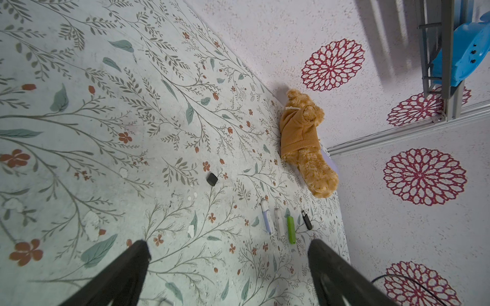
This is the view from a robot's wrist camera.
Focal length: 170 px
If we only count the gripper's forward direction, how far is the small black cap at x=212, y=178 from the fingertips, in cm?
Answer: 18
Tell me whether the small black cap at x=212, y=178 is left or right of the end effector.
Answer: left
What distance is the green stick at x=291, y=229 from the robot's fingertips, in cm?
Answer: 38
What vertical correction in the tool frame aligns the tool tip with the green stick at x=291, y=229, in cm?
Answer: down 27
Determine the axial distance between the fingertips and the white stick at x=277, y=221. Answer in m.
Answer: 0.23
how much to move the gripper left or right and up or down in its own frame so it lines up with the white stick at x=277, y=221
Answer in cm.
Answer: right 10 / down 23
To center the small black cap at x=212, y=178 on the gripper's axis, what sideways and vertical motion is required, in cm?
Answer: left 4 / down 8
